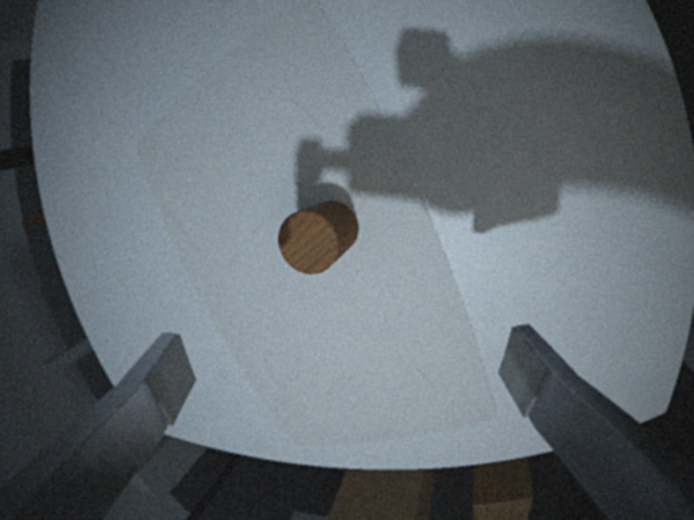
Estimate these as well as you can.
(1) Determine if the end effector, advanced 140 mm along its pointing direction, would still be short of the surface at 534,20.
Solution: No.
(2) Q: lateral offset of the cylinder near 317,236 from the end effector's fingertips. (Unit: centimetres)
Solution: left 1.5
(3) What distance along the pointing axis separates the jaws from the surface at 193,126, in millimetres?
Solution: 175
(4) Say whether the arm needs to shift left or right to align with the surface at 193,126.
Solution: left
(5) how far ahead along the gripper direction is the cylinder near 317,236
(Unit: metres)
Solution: 0.086
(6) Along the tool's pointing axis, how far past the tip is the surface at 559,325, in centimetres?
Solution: 7.9
